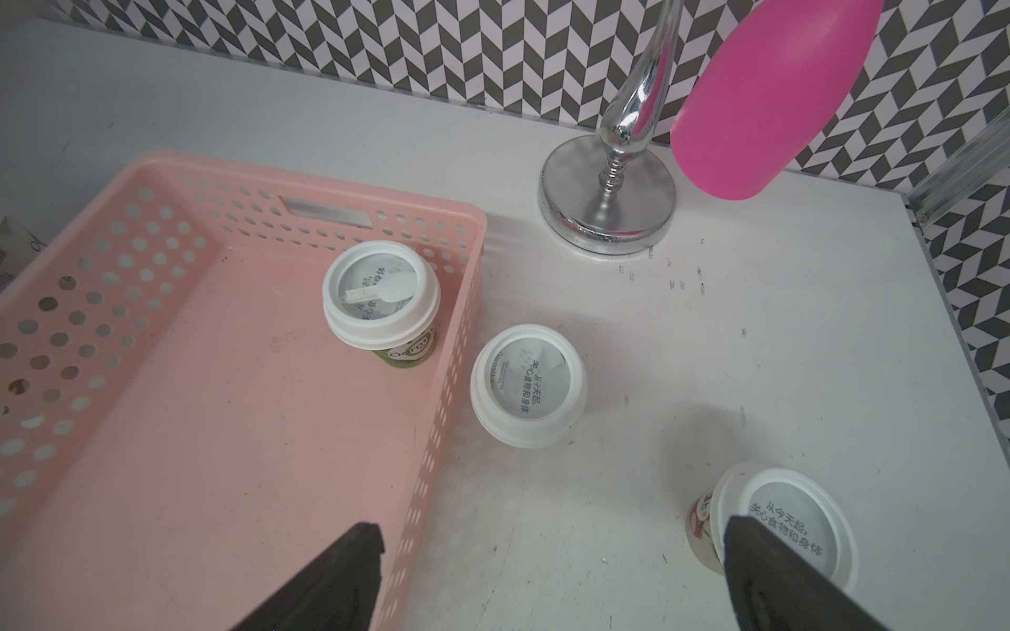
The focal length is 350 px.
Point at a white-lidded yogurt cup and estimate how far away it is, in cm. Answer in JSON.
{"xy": [384, 327], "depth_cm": 21.6}
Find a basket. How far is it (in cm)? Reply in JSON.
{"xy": [205, 437], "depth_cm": 24.9}
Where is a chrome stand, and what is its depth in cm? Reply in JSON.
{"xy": [608, 193], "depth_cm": 36.9}
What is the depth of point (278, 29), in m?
0.415
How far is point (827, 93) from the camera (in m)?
0.192
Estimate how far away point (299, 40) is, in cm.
42.2
